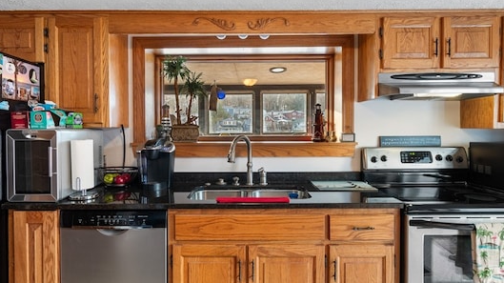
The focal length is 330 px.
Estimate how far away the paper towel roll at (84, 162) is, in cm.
186.5
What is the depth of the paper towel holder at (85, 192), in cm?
186.6
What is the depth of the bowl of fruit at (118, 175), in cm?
226.8
